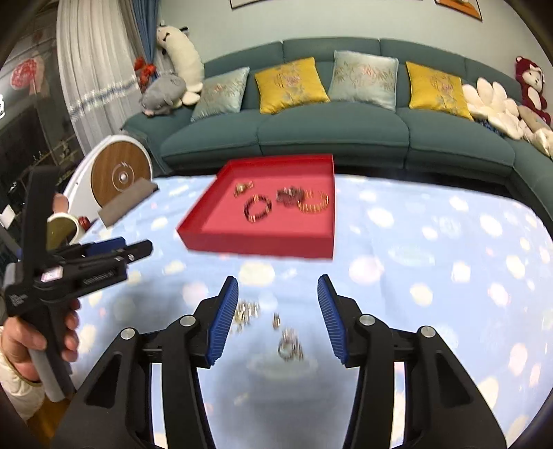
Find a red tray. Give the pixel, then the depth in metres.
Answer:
(256,247), 0.289 metres

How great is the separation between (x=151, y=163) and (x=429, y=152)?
1558 millimetres

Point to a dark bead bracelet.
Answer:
(258,208)

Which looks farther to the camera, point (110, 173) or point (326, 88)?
point (326, 88)

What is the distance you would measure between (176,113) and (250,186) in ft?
4.079

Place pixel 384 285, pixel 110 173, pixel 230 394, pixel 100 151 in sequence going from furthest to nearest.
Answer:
1. pixel 110 173
2. pixel 100 151
3. pixel 384 285
4. pixel 230 394

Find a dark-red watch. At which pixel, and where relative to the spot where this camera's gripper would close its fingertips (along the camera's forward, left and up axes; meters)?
(289, 197), offset (0.256, -0.021, 0.085)

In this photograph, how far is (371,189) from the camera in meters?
0.386

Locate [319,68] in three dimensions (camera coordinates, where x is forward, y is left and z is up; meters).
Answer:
(1.108, -0.284, 1.021)

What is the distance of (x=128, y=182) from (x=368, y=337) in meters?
1.358

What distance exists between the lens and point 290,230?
0.340 meters

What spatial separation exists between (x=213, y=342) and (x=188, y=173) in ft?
4.682

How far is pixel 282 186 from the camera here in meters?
0.443

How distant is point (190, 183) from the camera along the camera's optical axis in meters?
0.536

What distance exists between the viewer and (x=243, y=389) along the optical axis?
6.64 inches

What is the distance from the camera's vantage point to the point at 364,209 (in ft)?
1.140

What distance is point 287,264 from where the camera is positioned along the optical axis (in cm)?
28.8

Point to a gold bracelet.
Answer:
[313, 203]

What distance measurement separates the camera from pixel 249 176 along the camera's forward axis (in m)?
0.487

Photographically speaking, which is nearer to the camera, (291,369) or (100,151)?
(291,369)

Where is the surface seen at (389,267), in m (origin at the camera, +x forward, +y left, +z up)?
(0.252, -0.151, -0.058)
